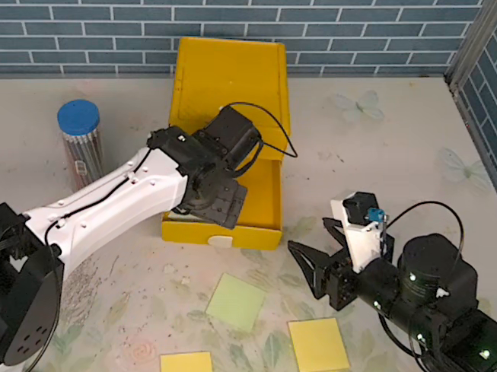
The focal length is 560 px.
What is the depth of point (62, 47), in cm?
121.5
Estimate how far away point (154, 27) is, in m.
1.172
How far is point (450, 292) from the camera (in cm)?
55.2
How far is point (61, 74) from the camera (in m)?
1.280
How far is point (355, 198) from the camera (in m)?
0.662
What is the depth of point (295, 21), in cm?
116.0
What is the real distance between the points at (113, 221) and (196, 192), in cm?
13.3
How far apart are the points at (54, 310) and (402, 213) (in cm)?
38.7
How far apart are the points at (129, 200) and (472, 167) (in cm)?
82.9
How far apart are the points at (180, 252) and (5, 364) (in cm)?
49.3
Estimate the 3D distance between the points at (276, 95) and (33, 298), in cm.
55.6
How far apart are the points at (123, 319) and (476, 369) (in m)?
0.517
